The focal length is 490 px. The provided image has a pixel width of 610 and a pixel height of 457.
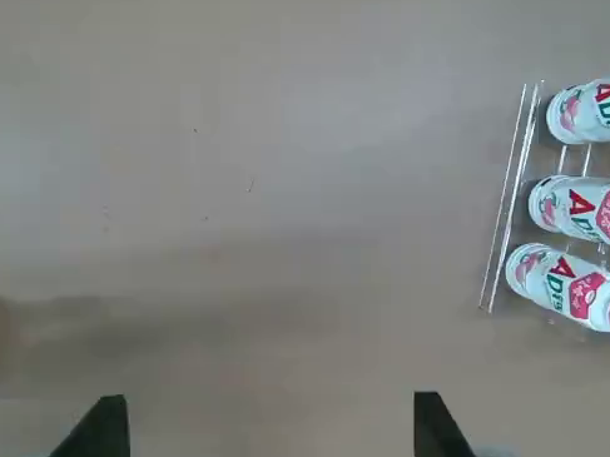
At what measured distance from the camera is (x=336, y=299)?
62.9 centimetres

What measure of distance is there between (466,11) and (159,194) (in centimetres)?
44.0

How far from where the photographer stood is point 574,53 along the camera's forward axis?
58.1cm

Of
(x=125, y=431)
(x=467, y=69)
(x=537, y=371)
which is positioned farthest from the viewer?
(x=537, y=371)

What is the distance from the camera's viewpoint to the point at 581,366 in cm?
62.6

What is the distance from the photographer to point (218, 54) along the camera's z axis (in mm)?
597

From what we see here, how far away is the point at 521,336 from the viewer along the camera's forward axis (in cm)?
62.5

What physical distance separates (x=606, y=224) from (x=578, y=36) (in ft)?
0.898

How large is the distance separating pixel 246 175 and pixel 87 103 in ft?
0.729

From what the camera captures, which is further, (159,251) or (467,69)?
(159,251)

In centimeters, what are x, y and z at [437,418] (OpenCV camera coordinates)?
(3.3, 4.7, 12.0)

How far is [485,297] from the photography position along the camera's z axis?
0.621 meters

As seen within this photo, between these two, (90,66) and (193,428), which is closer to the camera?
(90,66)

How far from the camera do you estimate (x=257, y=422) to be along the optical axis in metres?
0.653

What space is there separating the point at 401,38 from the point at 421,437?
54.6 cm

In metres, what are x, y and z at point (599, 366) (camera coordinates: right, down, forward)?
(0.380, 0.178, 0.625)

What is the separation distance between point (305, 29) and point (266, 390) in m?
0.466

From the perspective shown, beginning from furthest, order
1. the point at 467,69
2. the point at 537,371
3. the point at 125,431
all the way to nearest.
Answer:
the point at 537,371
the point at 467,69
the point at 125,431

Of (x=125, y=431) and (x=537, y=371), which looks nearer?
(x=125, y=431)

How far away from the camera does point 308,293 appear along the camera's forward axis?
62.9cm

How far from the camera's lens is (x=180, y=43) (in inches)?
23.51

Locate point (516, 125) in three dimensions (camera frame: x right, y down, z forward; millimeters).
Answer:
(260, -126, 594)

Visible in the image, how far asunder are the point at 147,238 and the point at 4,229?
0.193m
